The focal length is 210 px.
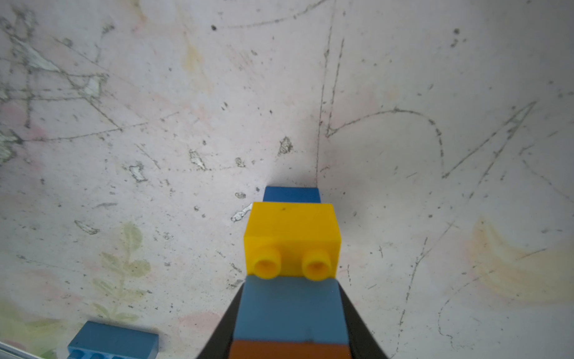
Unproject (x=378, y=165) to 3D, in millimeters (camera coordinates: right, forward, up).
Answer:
(52, 118, 7)

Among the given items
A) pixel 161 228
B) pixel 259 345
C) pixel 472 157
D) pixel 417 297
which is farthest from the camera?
pixel 417 297

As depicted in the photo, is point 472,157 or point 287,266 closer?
point 287,266

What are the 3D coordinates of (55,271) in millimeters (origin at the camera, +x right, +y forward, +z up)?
(-180, 165, -67)

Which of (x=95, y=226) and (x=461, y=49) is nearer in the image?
(x=461, y=49)

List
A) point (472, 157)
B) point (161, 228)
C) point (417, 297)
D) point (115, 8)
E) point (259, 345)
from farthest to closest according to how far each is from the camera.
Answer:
point (417, 297) → point (161, 228) → point (472, 157) → point (115, 8) → point (259, 345)

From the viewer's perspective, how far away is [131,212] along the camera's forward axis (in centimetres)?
13.7

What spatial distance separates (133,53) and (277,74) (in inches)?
2.64

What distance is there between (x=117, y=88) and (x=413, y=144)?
0.154 metres

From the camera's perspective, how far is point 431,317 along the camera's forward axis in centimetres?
17.8

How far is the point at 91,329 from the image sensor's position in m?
0.190

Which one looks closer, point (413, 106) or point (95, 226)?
point (413, 106)

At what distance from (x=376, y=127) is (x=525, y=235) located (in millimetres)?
127

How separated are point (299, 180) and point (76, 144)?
0.127m

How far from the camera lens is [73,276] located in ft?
0.547

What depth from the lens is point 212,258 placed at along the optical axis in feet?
0.505

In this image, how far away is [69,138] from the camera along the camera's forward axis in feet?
0.379

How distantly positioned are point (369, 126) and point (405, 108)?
1.8 centimetres

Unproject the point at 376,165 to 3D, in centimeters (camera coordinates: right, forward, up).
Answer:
(5.1, 11.8, 0.7)

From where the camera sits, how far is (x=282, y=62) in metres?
0.096

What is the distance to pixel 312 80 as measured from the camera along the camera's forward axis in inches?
3.92

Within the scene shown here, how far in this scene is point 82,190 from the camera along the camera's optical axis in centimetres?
13.0
